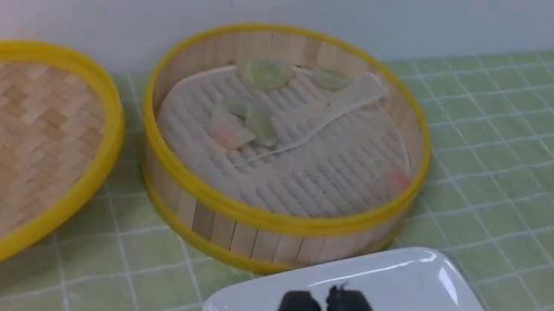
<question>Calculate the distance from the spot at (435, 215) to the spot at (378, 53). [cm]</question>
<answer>about 23.5 cm</answer>
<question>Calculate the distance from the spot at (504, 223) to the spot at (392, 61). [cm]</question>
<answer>about 25.0 cm</answer>
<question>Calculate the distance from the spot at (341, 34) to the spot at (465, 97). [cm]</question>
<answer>about 16.6 cm</answer>
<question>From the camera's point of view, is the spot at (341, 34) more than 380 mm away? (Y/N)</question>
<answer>Y</answer>
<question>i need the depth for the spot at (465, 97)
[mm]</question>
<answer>about 775 mm</answer>
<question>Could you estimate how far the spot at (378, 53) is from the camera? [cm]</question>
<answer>about 78.3 cm</answer>
